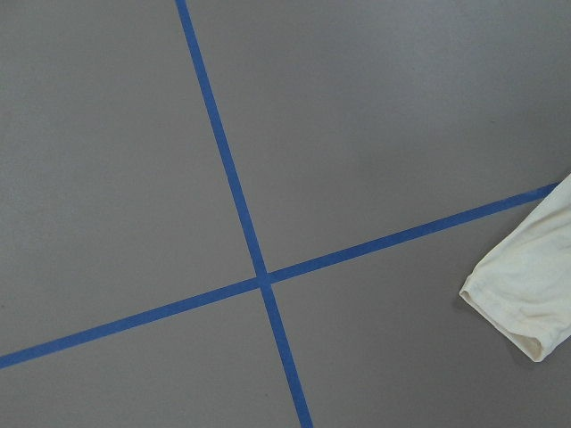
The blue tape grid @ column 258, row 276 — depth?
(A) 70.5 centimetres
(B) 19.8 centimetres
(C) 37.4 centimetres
C
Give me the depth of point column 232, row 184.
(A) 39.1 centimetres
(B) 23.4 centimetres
A
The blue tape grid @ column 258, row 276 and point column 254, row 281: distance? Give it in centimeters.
0.5 centimetres
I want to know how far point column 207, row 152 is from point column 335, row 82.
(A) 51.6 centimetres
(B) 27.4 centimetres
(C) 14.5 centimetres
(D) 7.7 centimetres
C
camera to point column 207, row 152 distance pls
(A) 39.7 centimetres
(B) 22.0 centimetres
A
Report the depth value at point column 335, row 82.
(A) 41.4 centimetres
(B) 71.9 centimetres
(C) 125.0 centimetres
A
